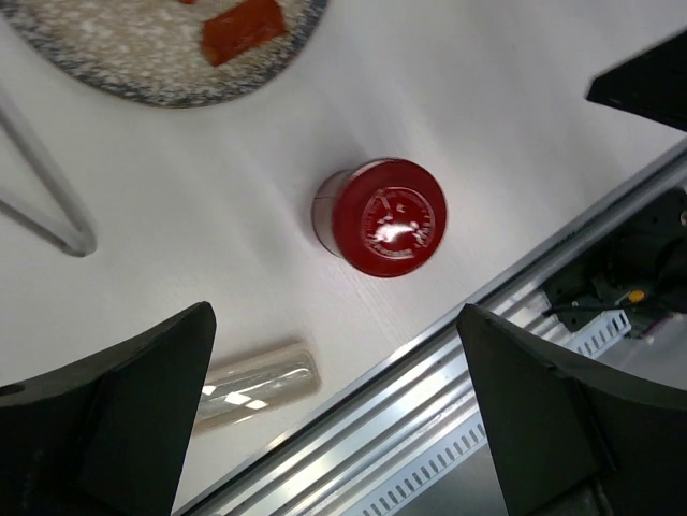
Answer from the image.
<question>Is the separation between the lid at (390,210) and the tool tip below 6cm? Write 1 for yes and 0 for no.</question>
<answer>0</answer>
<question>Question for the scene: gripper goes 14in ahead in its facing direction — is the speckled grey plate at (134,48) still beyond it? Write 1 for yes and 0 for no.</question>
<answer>0</answer>
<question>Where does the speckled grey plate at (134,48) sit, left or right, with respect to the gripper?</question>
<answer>Should be left.</answer>
